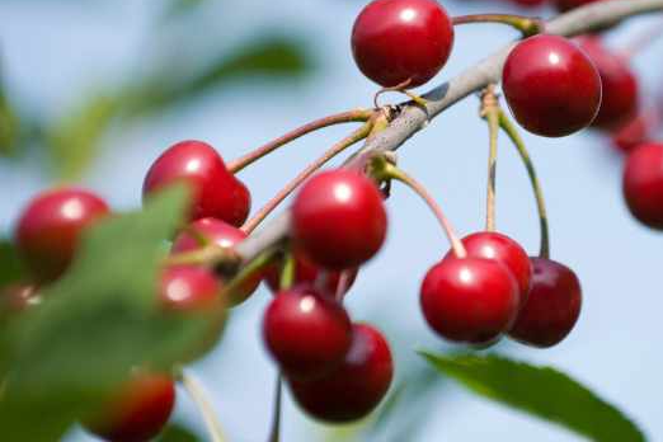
Prompt: Say how far the cherry stem near <492, 150> is from the long green stem near <532, 179>. [cm] A rough figure will do.
Response: ~3 centimetres

Prompt: Measure the red cherry near <201, 182> to the spot at <273, 249>, straight line. [cm] A rough figure will do.
Response: ~4 centimetres

Prompt: How far is the cherry stem near <492, 150> from where the picture was taken (cm)? A rough figure will do.
Response: ~44 centimetres

Prompt: Work out how far the long green stem near <532, 179> is from the camera's viewpoint. [cm] A rough figure will do.
Response: ~47 centimetres

Prompt: Would you say the spot at <559, 304> is behind the spot at <84, 321>, depth-wise, from the camera's view? Answer yes or no.
Response: Yes

Prompt: Estimate the camera's range to the red cherry near <201, 182>. [cm] A rough figure will do.
Response: ~41 centimetres

Prompt: The spot at <650, 191> is how far from the camera (cm)? A rough figure will do.
Response: ~54 centimetres

Prompt: Say how far the spot at <559, 304> is from the spot at <84, 321>. [cm] A rough figure will do.
Response: ~15 centimetres

